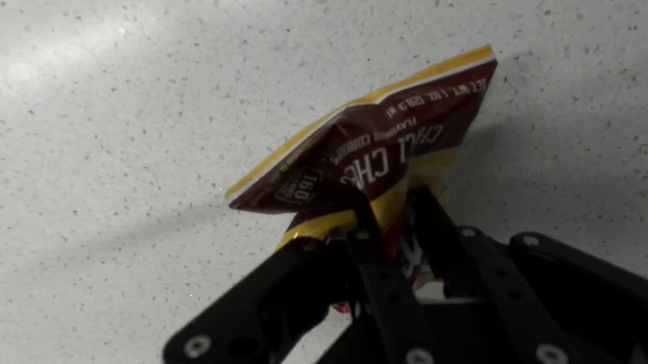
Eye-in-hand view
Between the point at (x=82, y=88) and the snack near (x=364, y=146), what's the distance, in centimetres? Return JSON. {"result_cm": 16.4}
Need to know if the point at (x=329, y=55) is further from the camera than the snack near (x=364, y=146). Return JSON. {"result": true}
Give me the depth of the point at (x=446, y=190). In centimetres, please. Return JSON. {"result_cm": 20.4}
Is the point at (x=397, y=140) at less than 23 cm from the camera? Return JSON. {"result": true}
